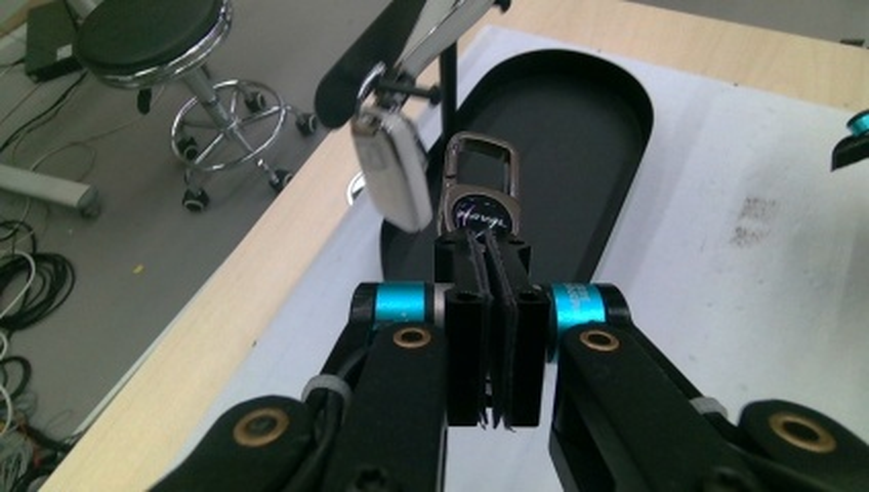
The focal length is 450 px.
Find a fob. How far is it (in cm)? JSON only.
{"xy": [394, 162], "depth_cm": 20.5}
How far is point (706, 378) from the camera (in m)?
0.287
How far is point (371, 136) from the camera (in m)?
0.199
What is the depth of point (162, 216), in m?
1.225
